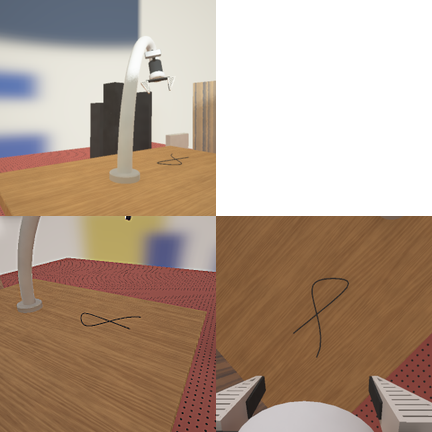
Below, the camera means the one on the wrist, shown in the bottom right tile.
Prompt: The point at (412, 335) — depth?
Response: 40.0 centimetres

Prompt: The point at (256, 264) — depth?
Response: 47.2 centimetres

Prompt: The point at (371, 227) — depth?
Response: 42.6 centimetres

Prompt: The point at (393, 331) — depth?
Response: 40.7 centimetres

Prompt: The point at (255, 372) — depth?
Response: 45.8 centimetres

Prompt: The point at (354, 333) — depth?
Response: 42.2 centimetres

